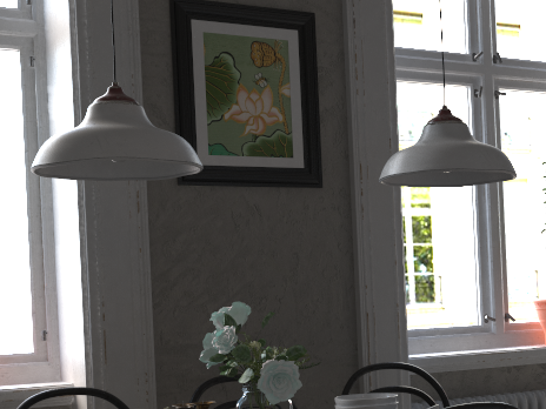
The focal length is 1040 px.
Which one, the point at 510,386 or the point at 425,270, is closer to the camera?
the point at 510,386

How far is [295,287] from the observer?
12.0ft

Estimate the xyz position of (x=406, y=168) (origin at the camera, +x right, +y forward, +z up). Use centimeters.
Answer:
(35, 271, 9)

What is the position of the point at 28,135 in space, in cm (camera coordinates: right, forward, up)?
(-82, 375, 23)

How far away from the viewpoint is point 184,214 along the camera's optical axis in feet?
11.5

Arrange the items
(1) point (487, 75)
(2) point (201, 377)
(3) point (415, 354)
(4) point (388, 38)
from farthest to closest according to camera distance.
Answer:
(1) point (487, 75) → (3) point (415, 354) → (4) point (388, 38) → (2) point (201, 377)

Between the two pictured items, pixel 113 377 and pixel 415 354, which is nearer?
pixel 113 377

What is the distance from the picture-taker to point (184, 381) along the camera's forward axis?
11.3 ft

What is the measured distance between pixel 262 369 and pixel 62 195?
150cm

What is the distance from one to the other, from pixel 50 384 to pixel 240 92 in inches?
45.5

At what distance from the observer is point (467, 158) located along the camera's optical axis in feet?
8.75

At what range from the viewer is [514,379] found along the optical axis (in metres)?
4.22

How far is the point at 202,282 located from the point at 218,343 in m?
1.15

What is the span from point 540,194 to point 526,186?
0.17 m

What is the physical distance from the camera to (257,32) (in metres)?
3.68

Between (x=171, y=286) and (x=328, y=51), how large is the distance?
102 cm

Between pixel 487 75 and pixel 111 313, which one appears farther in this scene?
pixel 487 75

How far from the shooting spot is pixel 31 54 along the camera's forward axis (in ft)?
12.4

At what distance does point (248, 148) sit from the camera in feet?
11.9

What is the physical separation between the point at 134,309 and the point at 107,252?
0.65 ft

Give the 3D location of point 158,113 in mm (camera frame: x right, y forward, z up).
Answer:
(-365, 3524, 292)

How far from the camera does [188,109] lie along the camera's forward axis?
3.55 metres

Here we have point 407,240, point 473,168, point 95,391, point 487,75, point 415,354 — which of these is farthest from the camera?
point 407,240
